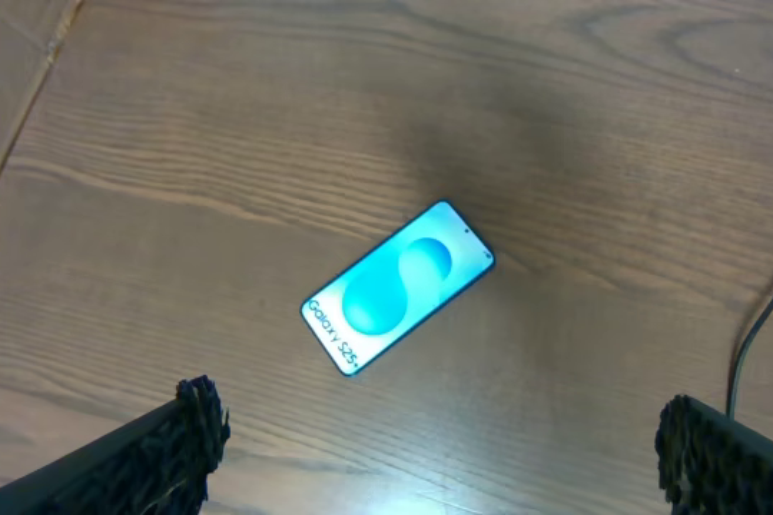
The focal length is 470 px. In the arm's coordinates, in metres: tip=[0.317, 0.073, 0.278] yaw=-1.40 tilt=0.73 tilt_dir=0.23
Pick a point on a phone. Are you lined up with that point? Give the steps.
Phone: at (394, 288)
Spot straight below the gripper: (455, 396)
Gap right in the picture ≈ -0.051 m
Gap up in the picture ≈ 0.087 m
Picture right, in the arm's axes = (cos(yaw), sin(yaw)) = (cos(-1.40), sin(-1.40)) = (0.170, -0.985)
Picture up, in the arm's axes = (-sin(yaw), cos(yaw)) = (0.985, 0.170)
Move = gap right × picture right + gap up × picture up = -0.051 × (0.170, -0.985) + 0.087 × (0.985, 0.170) = (0.077, 0.065) m
Goal = tip + move = (0.317, 0.073) + (0.077, 0.065) = (0.394, 0.138) m
Distance to move = √(0.077² + 0.065²) = 0.101 m
Lined up (within 0.02 m)? 0.101 ≥ 0.02, so no
